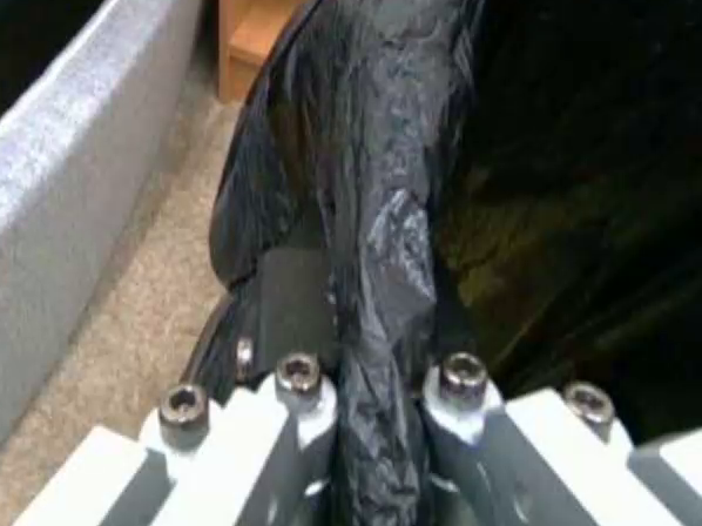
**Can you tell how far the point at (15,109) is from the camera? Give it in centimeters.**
About 38.0 cm.

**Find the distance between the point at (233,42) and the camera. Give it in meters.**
Depth: 0.704 m.

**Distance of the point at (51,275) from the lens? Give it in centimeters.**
43.5 cm from the camera.

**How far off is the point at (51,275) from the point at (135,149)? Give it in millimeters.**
Somewhere around 137 mm.

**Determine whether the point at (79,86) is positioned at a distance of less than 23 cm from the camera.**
no

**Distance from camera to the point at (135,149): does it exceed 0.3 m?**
yes

